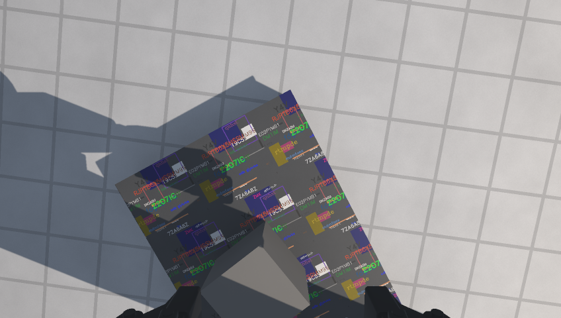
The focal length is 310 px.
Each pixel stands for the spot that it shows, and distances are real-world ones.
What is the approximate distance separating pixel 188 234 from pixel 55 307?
0.16 meters

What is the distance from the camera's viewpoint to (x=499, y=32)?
0.24 m

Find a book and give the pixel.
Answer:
(251,192)

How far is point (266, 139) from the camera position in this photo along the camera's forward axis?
224 mm

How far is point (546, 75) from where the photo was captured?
0.25 meters

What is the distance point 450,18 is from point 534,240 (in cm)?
19.8

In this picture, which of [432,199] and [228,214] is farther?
[432,199]

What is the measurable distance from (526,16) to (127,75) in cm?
32.2

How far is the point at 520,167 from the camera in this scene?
255 millimetres

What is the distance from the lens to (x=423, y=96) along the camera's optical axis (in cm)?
25.1

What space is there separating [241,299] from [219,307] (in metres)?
0.01

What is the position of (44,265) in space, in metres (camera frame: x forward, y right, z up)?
(0.271, -0.207, -0.094)

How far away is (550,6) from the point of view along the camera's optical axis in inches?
9.54

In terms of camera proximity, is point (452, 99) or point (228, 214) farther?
point (452, 99)

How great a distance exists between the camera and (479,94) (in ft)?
0.82

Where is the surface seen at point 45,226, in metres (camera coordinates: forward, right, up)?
(0.267, -0.203, -0.058)

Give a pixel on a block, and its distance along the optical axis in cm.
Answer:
[257,279], 18.5 cm

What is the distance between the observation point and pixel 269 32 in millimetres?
248
